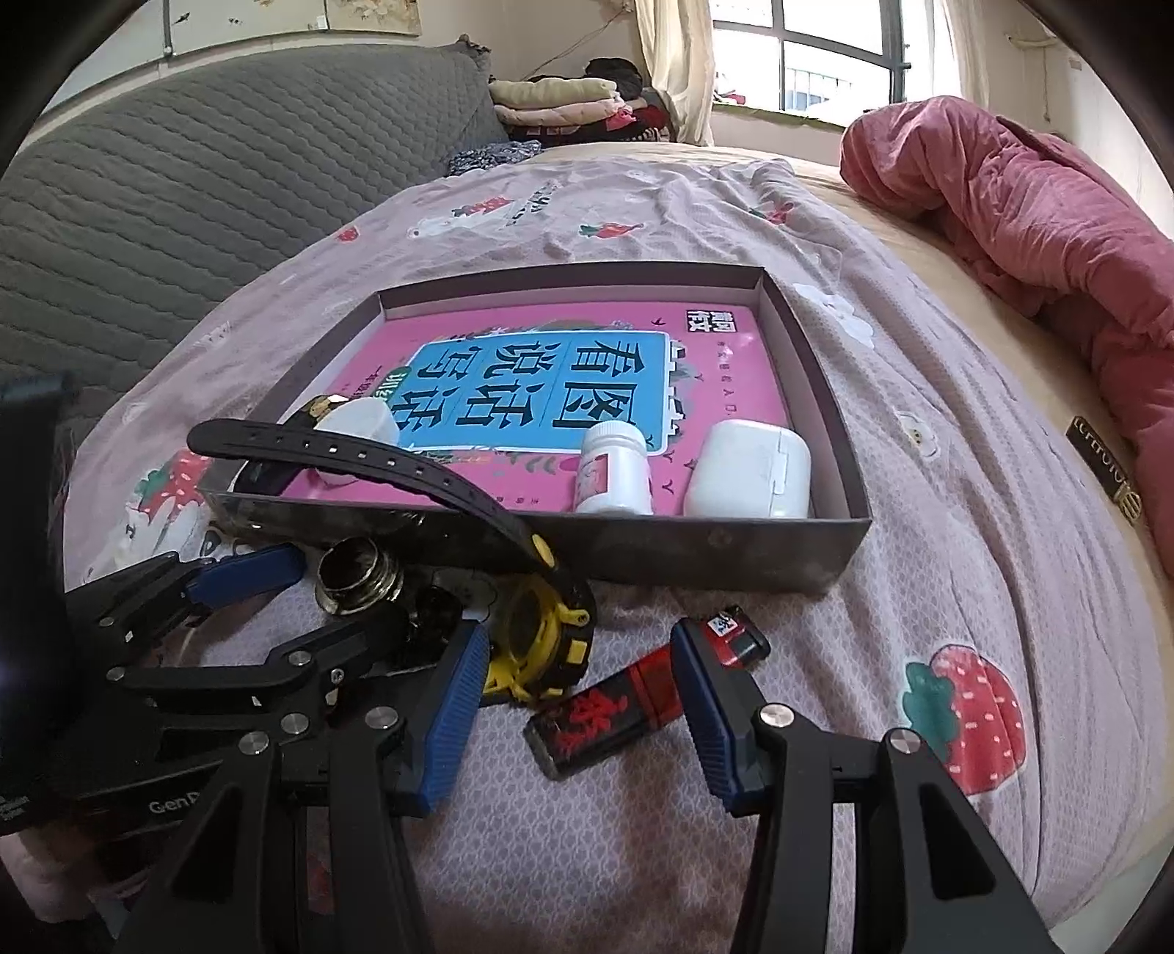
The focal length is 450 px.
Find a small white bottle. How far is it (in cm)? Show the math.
Location: (613, 478)
Edge pixels: (578, 466), (649, 467)
Apparent size = √((649 − 578)² + (467 − 466)²) = 71 px
True size ≈ 2.5 cm
Distance = focal length × true size ÷ apparent size = 450 × 2.5 ÷ 71 = 15.8 cm
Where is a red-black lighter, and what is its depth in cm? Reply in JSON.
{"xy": [610, 712], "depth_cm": 12.7}
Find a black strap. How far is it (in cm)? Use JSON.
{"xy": [544, 635], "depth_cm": 13.0}
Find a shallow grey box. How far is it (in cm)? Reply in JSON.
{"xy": [837, 434], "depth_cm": 15.3}
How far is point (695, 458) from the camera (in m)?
0.186
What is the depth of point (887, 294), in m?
0.277
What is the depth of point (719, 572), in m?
0.145
